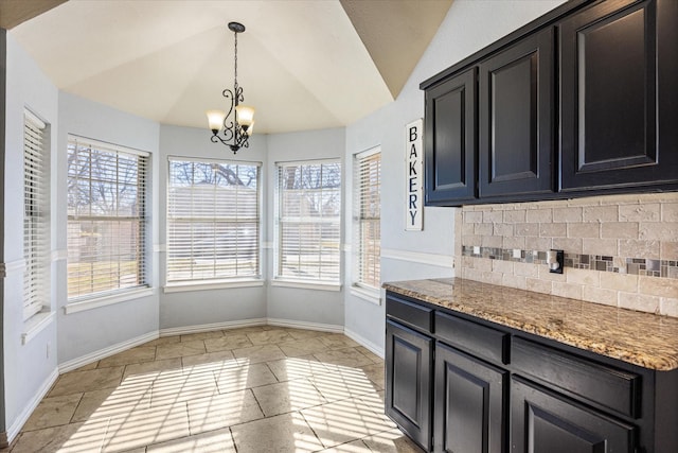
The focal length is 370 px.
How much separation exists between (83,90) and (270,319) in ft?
11.1

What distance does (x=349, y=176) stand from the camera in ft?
15.0

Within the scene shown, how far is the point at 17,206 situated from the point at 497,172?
126 inches

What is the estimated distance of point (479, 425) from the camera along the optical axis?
1721 millimetres

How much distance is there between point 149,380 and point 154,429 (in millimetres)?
870

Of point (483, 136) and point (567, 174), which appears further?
point (483, 136)

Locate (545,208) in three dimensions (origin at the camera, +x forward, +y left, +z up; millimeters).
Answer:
(2137, -1195, 104)

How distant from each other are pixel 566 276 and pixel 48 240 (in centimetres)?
400

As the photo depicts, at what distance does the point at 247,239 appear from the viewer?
5.10 m

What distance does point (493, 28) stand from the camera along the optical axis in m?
2.53

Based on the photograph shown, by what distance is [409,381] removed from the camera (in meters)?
2.23

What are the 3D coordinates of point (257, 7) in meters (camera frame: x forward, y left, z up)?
(2.99, 0.66, 1.77)

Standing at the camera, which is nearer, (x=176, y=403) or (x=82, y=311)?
(x=176, y=403)

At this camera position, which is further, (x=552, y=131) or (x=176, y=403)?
(x=176, y=403)

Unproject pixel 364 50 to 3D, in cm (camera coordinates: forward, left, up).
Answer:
(317, -22, 151)

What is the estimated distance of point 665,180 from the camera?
1.31 m

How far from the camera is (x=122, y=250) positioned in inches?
165

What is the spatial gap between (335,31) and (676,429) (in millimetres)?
3174

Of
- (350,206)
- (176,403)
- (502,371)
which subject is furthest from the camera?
(350,206)

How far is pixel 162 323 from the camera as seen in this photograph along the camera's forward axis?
4.59 m

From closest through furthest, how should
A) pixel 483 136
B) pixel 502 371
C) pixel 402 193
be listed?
1. pixel 502 371
2. pixel 483 136
3. pixel 402 193

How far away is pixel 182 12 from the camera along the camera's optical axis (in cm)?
293

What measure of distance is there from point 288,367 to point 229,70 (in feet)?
10.2
